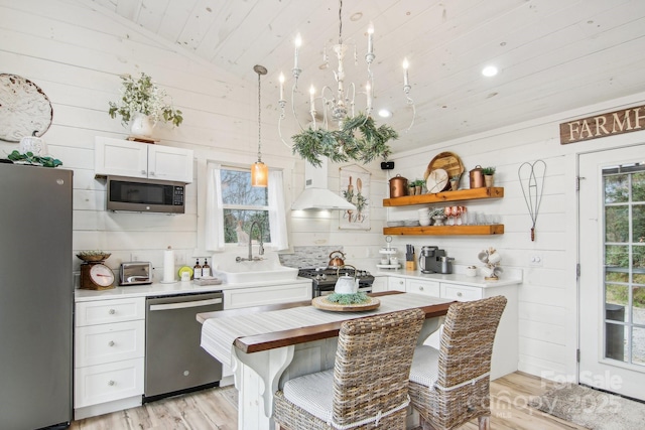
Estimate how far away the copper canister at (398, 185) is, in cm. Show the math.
Endpoints: (398, 174), (398, 197)
True size ~ 30.0 cm
Apparent size = 197 - 174 = 23 px
Focal length ~ 370 px
Distance = focal length * true size / apparent size = 370 * 30.0 / 23 = 482.6 cm
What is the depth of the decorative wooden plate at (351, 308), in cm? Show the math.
Endpoints: (311, 304), (380, 305)
True size ~ 39.5 cm
Apparent size = sqrt((380 - 311)**2 + (305 - 304)**2) = 69 px
Distance = focal length * true size / apparent size = 370 * 39.5 / 69 = 211.8 cm
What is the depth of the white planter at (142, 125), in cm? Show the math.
Endpoints: (130, 125), (155, 125)
True size ~ 21.0 cm
Apparent size = 155 - 130 = 25 px
Distance = focal length * true size / apparent size = 370 * 21.0 / 25 = 310.8 cm
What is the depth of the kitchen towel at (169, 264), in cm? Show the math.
Endpoints: (169, 245), (169, 283)
True size ~ 33.9 cm
Apparent size = 283 - 245 = 38 px
Distance = focal length * true size / apparent size = 370 * 33.9 / 38 = 330.1 cm
